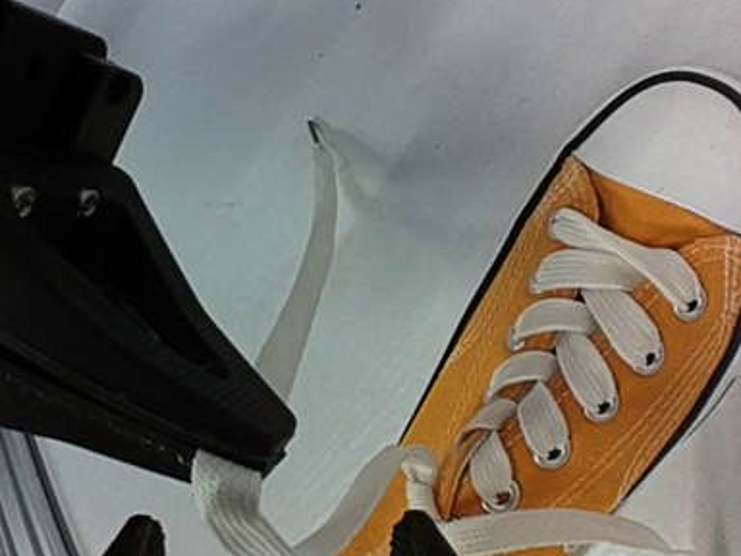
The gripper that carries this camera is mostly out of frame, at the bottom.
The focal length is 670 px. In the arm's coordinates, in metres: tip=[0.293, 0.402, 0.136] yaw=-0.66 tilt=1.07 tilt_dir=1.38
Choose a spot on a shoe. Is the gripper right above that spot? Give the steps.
Shoe: at (616, 317)
Spot straight below the gripper: (464, 515)
Offset right in the image ≈ 0.037 m
Offset up in the image ≈ 0.044 m
Image right, in the arm's axes = (cos(yaw), sin(yaw)) = (cos(-0.66), sin(-0.66)) = (0.790, -0.613)
Image up, in the arm's axes = (-sin(yaw), cos(yaw)) = (0.613, 0.790)
Move = offset right · image right + offset up · image up = 0.037 · (0.790, -0.613) + 0.044 · (0.613, 0.790) = (0.056, 0.012) m
Target = tip + move = (0.293, 0.402) + (0.056, 0.012) = (0.349, 0.414) m
Length of the move = √(0.056² + 0.012²) = 0.057 m
Lined up (within 0.02 m)? 0.057 ≥ 0.02, so no
